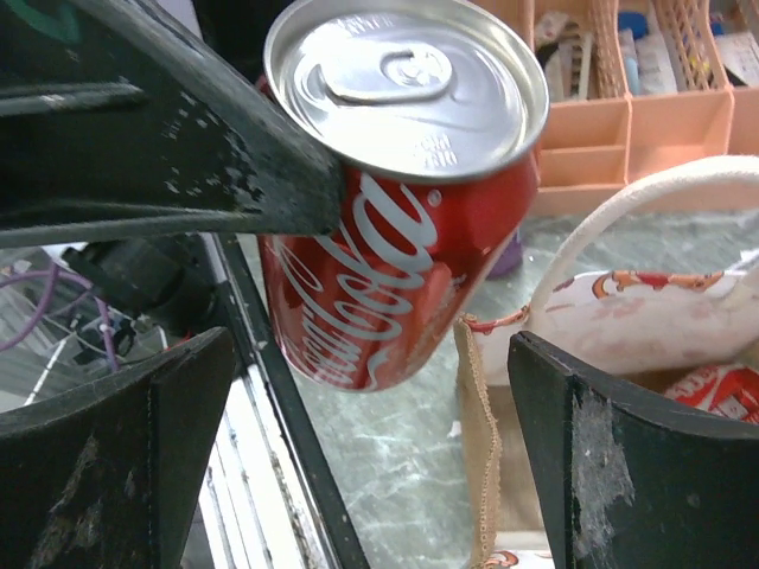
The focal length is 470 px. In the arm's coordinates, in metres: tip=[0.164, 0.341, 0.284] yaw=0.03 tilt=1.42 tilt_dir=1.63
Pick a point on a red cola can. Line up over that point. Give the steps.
Red cola can: pixel (420, 89)
Going straight down, the gripper lands at: (378, 333)
Gap right in the picture ≈ 0.027 m
Gap up in the picture ≈ 0.008 m
Picture right, in the arm's axes = (cos(yaw), sin(yaw)) = (cos(0.03), sin(0.03)) = (1.000, 0.030)
Picture up, in the arm's axes = (-sin(yaw), cos(yaw)) = (-0.030, 1.000)
Move = gap right × picture right + gap up × picture up = 0.027 × (1.000, 0.030) + 0.008 × (-0.030, 1.000) = (0.027, 0.009) m
Goal = tip + move = (0.164, 0.341) + (0.027, 0.009) = (0.191, 0.350) m
Length of the move = √(0.027² + 0.009²) = 0.028 m
Already lined up (within 0.02 m)? 0.028 ≥ 0.02, so no
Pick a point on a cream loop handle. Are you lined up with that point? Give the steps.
Cream loop handle: pixel (718, 171)
Going straight down, the gripper lands at: (378, 333)
Gap right in the picture ≈ 0.126 m
Gap up in the picture ≈ 0.062 m
Picture right, in the arm's axes = (cos(yaw), sin(yaw)) = (cos(0.03), sin(0.03)) = (1.000, 0.030)
Picture up, in the arm's axes = (-sin(yaw), cos(yaw)) = (-0.030, 1.000)
Move = gap right × picture right + gap up × picture up = 0.126 × (1.000, 0.030) + 0.062 × (-0.030, 1.000) = (0.124, 0.066) m
Goal = tip + move = (0.164, 0.341) + (0.124, 0.066) = (0.288, 0.407) m
Length of the move = √(0.124² + 0.066²) = 0.140 m
Lined up (within 0.02 m)? 0.140 ≥ 0.02, so no
